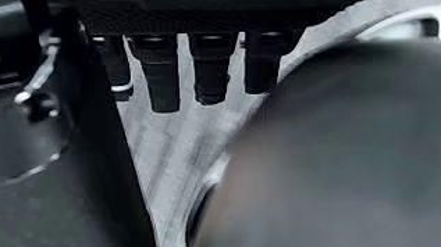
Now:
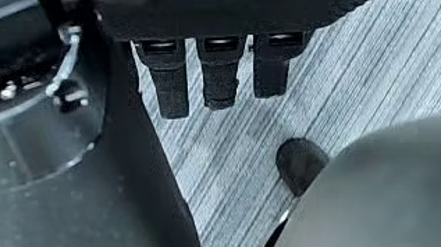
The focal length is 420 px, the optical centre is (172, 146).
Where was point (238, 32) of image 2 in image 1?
on the gripper
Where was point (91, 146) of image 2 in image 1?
moved
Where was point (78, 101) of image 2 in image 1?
moved
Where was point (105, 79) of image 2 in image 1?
on the gripper
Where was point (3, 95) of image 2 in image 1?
moved
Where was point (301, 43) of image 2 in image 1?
on the gripper
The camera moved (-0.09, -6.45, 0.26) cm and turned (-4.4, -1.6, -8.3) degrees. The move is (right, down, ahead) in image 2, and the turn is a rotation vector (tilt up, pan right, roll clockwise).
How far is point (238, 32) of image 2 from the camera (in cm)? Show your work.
In image 1: it moves with the camera, so can't triangulate
Depth by eye ~ 7.6 cm
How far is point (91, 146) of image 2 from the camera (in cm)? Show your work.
In image 1: it moved, so can't triangulate
Depth by eye ~ 6.5 cm
